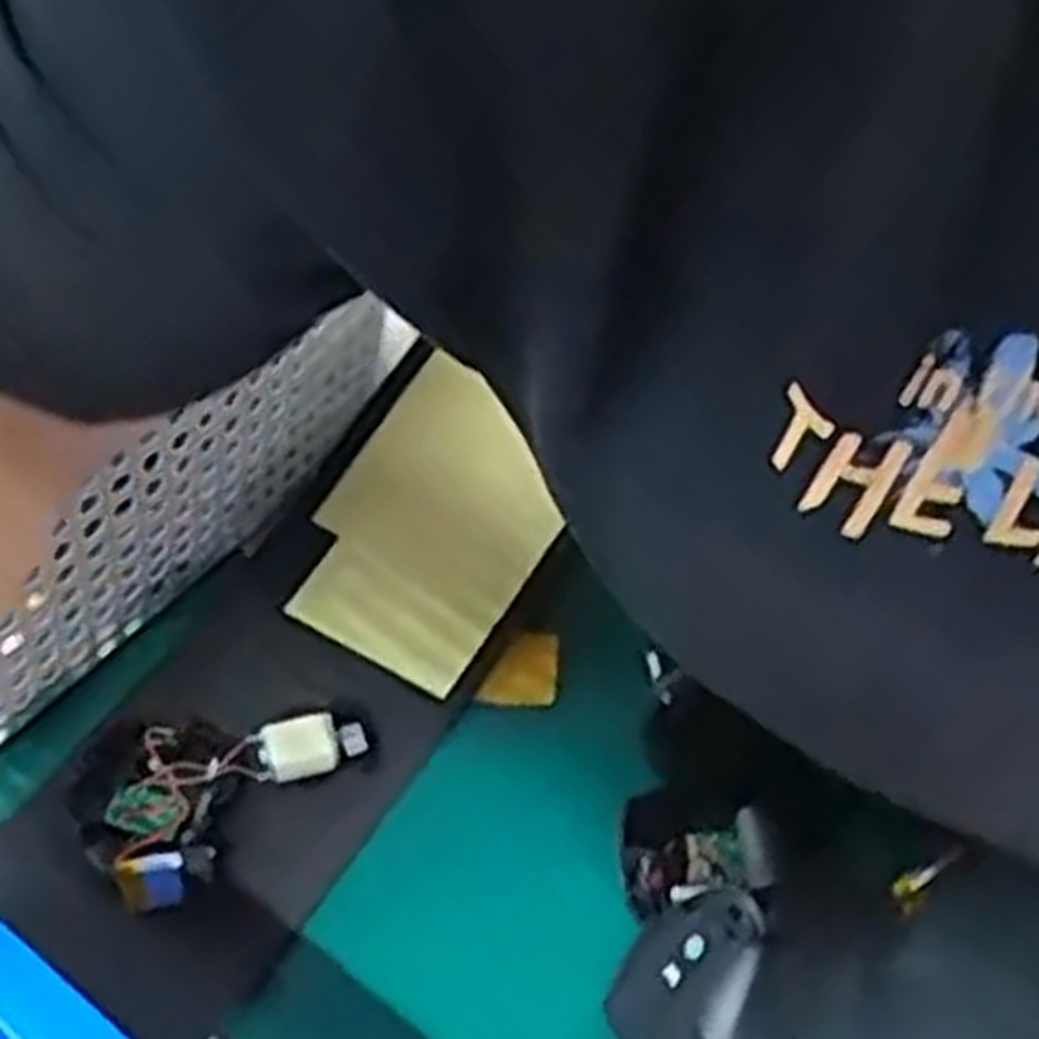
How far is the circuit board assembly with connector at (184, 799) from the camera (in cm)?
49.6
